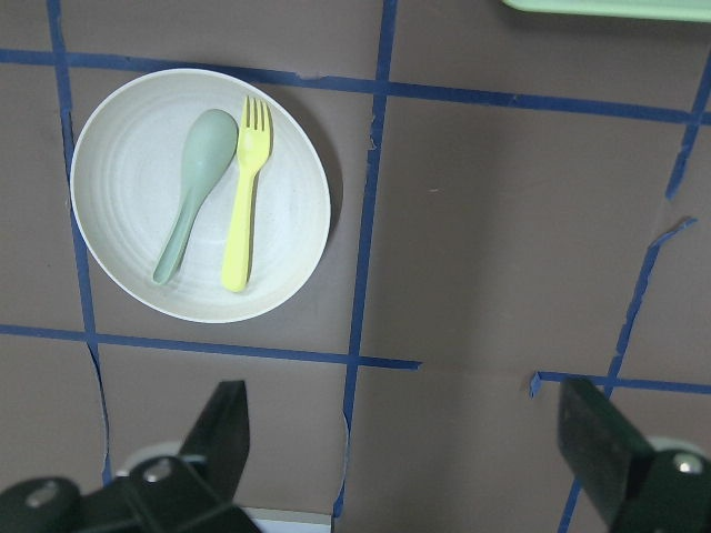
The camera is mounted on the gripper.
remaining gripper advance to the plate at pixel (x=131, y=139) - 25.8cm
wrist-cam vertical offset from the tool axis to the fork at pixel (x=256, y=122) - Up 9.5cm
the spoon at pixel (x=211, y=143) L/R of the jaws - Left
